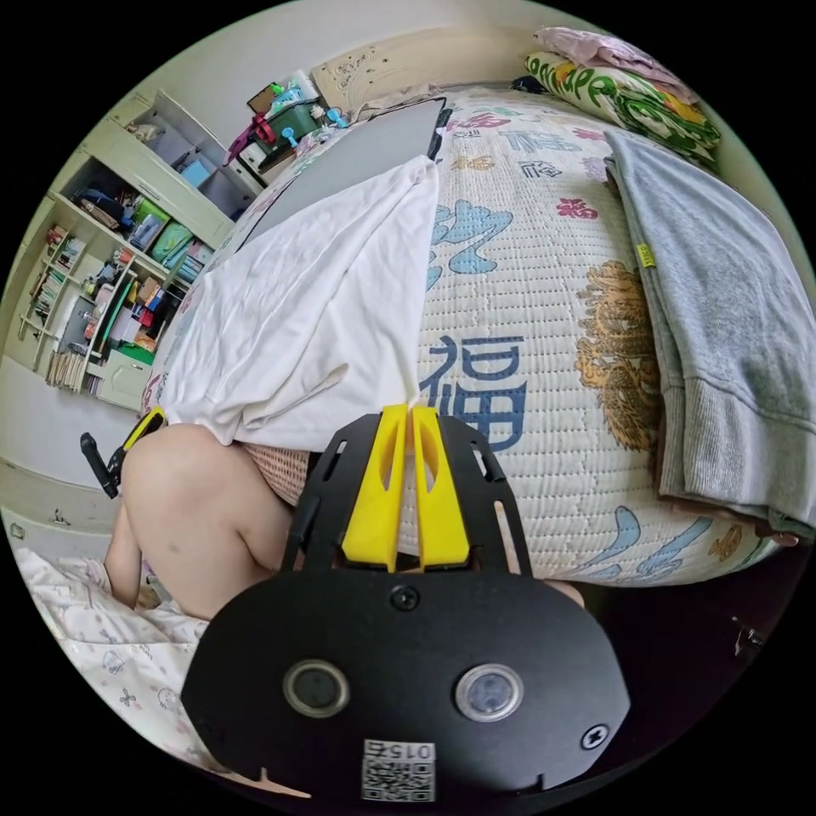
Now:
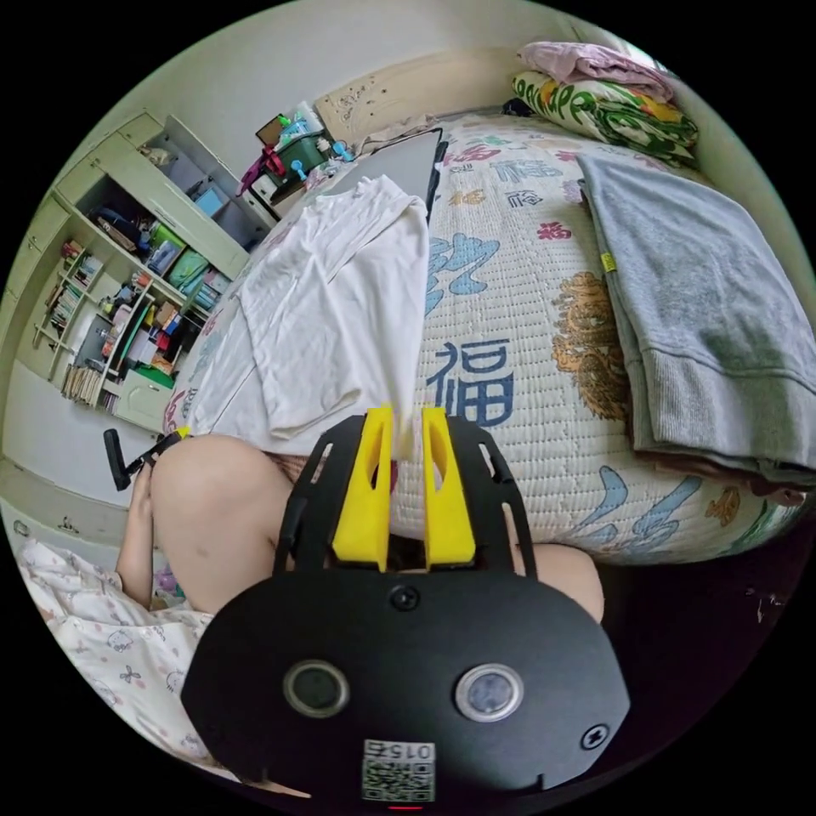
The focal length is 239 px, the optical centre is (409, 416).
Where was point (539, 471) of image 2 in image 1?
[548, 509]
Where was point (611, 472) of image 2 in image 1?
[627, 512]
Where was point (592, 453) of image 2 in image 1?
[610, 490]
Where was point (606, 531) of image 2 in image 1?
[610, 570]
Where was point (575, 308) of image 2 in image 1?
[605, 306]
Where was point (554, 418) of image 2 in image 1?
[572, 446]
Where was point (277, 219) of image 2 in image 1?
[264, 186]
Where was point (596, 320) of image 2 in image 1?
[628, 323]
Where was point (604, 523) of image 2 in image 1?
[610, 563]
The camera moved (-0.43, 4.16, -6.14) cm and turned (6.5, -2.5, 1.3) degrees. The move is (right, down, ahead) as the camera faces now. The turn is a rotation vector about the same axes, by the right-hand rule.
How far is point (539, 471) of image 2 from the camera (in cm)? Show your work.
Same point in image 1: (548, 509)
Lens distortion: too large to triangulate
Depth ≈ 22.8 cm
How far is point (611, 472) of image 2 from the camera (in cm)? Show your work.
Same point in image 1: (627, 512)
Lens distortion: too large to triangulate
Depth ≈ 19.7 cm
